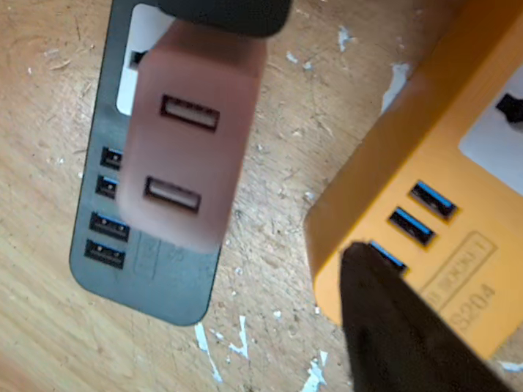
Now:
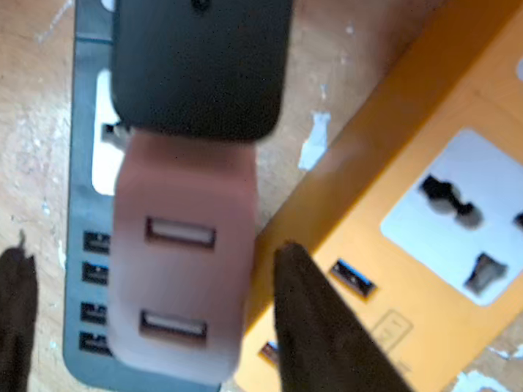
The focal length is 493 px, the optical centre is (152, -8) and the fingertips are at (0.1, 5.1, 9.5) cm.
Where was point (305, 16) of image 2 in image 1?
out of view
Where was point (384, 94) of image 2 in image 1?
[454, 33]
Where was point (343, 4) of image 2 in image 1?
out of view
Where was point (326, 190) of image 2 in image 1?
[400, 125]
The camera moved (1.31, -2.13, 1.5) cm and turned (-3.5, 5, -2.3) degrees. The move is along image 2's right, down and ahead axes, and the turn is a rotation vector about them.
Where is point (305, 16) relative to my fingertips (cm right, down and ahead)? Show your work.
Match in image 1: out of view, so can't triangulate
Estimated depth ≈ 15.3 cm
Right of the camera = (x - centre x) × depth / focal length = (305 - 152) × 15.3 / 493 = 4.7 cm
Down from the camera = (y - centre y) × depth / focal length = (16 - (-8)) × 15.3 / 493 = 0.7 cm
From the fingertips = (right, down, depth) - fingertips = (4.7, 0.7, 15.3) - (0.1, 5.1, 9.5) = (4.6, -4.4, 5.8) cm
Would the fingertips close on that exact spot? no
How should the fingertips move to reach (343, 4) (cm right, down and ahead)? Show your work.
Match in image 1: out of view, so can't triangulate
Estimated depth ≈ 15.1 cm
Right of the camera = (x - centre x) × depth / focal length = (343 - 152) × 15.1 / 493 = 5.9 cm
Down from the camera = (y - centre y) × depth / focal length = (4 - (-8)) × 15.1 / 493 = 0.4 cm
From the fingertips = (right, down, depth) - fingertips = (5.9, 0.4, 15.1) - (0.1, 5.1, 9.5) = (5.8, -4.7, 5.6) cm
Would the fingertips close on that exact spot? no
